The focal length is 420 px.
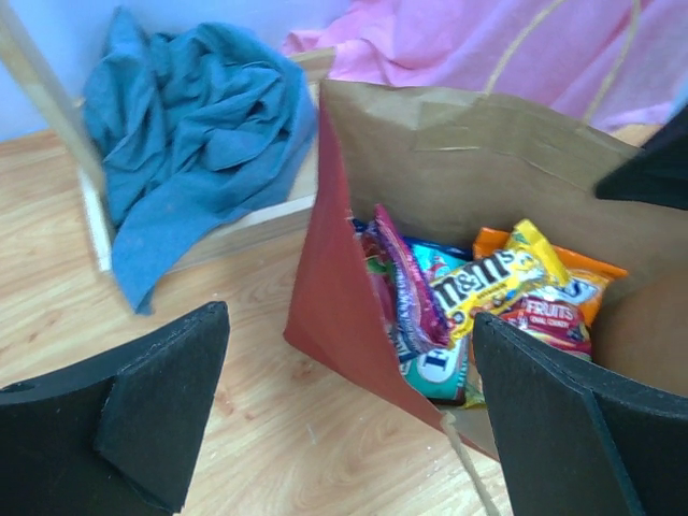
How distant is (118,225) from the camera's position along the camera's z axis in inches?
18.10

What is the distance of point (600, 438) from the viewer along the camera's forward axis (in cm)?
7.1

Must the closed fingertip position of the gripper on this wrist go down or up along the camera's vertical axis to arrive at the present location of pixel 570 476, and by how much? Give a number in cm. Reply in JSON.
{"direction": "down", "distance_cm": 2.3}

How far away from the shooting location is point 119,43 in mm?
411

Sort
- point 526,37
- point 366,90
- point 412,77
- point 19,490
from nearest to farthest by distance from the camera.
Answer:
point 19,490
point 366,90
point 526,37
point 412,77

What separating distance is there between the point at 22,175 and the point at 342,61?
0.437 m

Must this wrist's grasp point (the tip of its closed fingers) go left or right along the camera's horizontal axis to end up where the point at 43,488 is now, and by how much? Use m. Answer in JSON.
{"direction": "left", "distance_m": 0.047}

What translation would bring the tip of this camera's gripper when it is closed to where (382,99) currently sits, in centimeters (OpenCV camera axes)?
(2.3, -13.3, 14.6)

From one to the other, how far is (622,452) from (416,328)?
272 mm

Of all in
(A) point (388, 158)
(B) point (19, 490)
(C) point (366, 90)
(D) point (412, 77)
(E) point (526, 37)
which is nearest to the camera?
(B) point (19, 490)

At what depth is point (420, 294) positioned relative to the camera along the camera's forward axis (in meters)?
0.339

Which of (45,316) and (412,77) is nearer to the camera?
(45,316)

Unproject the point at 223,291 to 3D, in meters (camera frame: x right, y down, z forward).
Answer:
(-0.145, 0.034, 0.478)

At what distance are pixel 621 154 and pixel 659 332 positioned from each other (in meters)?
0.151

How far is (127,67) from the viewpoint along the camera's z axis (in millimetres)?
410

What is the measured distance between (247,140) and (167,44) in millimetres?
137

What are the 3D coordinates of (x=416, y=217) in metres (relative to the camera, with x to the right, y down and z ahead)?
(0.062, -0.042, 0.398)

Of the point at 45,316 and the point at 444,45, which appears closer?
the point at 45,316

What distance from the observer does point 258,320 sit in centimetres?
47.0

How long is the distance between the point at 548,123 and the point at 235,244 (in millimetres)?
339

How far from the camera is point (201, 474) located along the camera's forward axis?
402 mm

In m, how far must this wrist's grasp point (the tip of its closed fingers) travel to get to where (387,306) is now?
0.209

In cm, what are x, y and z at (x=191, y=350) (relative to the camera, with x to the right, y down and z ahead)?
(-4.4, 2.5, 11.6)

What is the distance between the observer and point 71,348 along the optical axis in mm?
433

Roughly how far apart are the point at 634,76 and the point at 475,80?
176 millimetres

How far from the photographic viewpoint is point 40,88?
326 mm

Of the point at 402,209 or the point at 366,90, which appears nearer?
the point at 366,90
